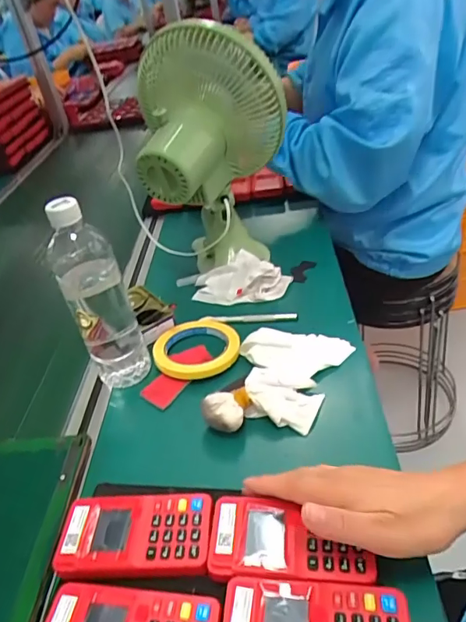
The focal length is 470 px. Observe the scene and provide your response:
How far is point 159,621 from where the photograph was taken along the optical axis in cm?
32.0

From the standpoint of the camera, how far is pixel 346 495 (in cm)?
32.9

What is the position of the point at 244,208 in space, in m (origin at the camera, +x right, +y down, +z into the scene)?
(0.020, -0.184, 0.841)

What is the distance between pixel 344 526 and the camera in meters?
0.307

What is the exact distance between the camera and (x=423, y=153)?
2.563ft

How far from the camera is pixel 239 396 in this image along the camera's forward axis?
47.4 centimetres

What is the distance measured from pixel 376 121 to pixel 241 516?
59.3 centimetres

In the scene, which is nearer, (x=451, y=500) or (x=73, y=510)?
(x=451, y=500)

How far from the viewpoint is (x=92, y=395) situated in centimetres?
55.4

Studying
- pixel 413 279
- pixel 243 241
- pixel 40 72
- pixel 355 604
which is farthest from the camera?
pixel 40 72

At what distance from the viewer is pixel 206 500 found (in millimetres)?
389

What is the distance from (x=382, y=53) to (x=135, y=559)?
725 millimetres

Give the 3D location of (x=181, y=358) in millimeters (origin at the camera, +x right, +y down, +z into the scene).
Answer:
(-61, 58, 563)

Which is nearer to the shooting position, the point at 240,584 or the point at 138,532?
the point at 240,584

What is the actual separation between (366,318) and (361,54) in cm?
51.8

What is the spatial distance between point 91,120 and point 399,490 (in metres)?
1.714

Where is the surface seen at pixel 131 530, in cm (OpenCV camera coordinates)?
(-8.1, 17.6, 37.4)

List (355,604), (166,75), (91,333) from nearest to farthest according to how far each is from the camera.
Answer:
(355,604), (91,333), (166,75)

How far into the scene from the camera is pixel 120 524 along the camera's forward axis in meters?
0.384

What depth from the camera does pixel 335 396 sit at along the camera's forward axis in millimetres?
492

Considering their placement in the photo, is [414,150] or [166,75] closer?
[166,75]

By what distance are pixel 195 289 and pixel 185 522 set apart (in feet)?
1.211

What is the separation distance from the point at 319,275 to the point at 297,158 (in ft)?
0.675
